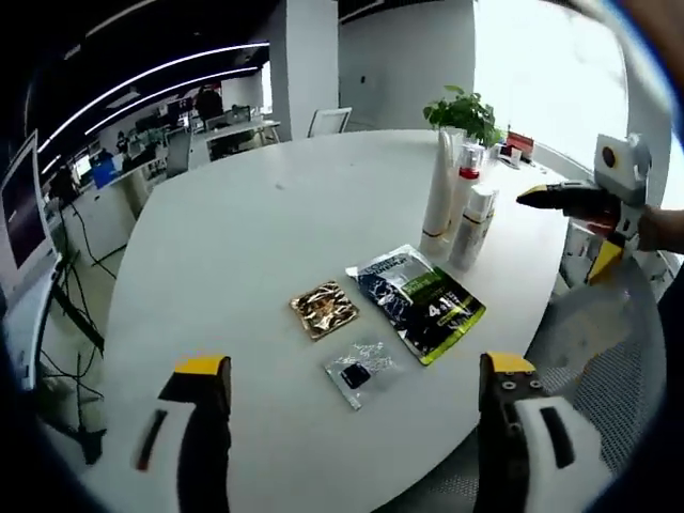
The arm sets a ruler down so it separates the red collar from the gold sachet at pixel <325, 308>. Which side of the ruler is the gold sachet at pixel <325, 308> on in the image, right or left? Left
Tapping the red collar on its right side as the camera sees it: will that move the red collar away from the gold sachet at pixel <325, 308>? No
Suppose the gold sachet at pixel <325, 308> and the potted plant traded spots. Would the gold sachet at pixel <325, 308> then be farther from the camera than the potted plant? Yes
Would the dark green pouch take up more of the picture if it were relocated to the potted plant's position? No
